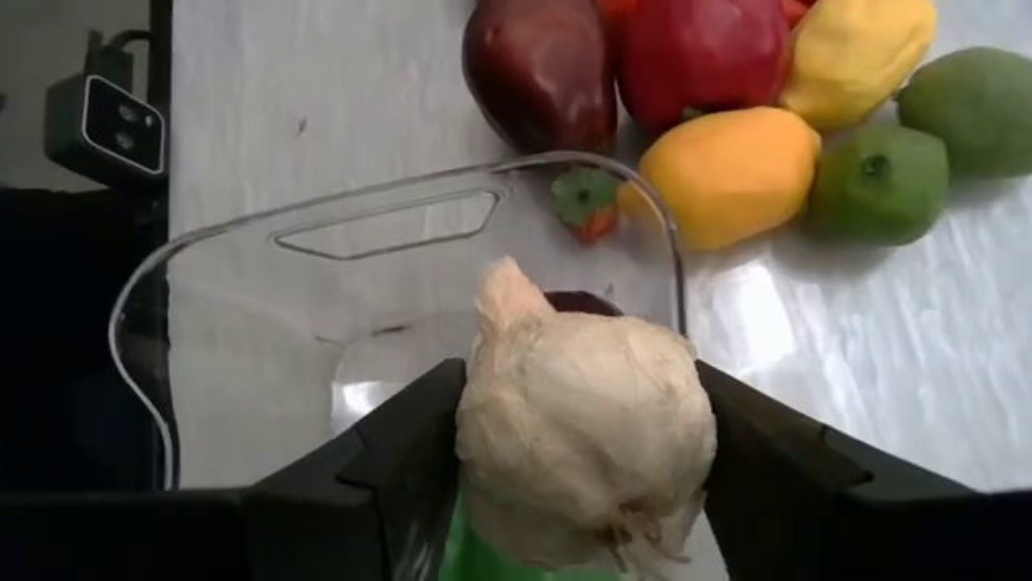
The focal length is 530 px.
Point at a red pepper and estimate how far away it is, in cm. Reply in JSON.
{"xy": [703, 50], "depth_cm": 19.7}
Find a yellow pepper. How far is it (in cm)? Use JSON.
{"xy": [861, 39], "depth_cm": 19.9}
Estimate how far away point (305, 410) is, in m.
0.260
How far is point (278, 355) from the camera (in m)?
0.271
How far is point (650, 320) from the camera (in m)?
0.235
